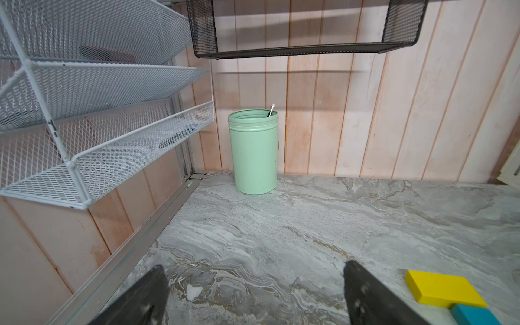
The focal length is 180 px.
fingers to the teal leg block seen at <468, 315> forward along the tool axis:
3.9 cm
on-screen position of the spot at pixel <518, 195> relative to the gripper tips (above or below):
above
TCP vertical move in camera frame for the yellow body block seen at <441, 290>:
down
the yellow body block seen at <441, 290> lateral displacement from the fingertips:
21.4 cm to the right
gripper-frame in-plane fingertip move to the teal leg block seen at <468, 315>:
22.0 cm to the right / 12.4 cm down
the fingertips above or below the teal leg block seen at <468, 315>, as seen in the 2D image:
above
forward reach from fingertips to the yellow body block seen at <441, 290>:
6.3 cm
